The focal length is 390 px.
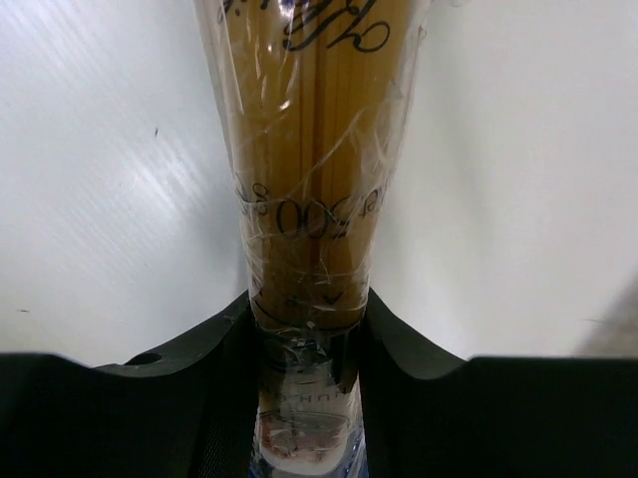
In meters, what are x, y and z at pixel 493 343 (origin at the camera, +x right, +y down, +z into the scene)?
(0.116, 0.075, 0.271)

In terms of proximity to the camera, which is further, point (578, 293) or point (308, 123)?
point (578, 293)

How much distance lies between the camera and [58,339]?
0.21m

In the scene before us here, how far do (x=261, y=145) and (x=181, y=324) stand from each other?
169 millimetres

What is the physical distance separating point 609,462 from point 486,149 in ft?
0.54

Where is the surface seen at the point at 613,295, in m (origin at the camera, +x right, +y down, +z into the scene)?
(0.191, 0.039, 0.258)

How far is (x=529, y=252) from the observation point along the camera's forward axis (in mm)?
221

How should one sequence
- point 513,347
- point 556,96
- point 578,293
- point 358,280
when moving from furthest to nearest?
point 513,347
point 578,293
point 556,96
point 358,280

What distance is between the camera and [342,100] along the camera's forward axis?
69mm

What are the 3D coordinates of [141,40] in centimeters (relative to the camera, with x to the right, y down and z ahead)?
(-6.3, -6.6, 13.1)

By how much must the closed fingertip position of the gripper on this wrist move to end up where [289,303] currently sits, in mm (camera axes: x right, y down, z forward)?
(-4, -3, -53)

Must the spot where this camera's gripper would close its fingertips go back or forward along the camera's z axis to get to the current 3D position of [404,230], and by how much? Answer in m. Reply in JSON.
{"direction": "forward", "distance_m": 0.049}

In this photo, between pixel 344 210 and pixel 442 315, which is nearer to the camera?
pixel 344 210

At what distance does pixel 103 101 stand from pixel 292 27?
0.11 meters

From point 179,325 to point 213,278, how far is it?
41mm

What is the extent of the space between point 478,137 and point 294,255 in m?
0.12

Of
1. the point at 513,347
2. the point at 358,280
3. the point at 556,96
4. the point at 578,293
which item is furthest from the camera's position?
the point at 513,347

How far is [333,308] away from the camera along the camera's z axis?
97mm

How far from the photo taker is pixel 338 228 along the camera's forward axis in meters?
0.08

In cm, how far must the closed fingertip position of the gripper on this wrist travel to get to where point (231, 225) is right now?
5.5

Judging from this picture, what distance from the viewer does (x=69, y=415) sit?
0.04m

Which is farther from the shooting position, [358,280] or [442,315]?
[442,315]

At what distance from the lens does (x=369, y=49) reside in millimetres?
66

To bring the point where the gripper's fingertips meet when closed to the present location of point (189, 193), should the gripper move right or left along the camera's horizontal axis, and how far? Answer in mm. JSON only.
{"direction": "left", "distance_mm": 53}

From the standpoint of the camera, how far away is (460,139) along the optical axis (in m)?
0.17

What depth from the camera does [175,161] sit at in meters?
0.16

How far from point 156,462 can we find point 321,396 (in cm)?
6.3
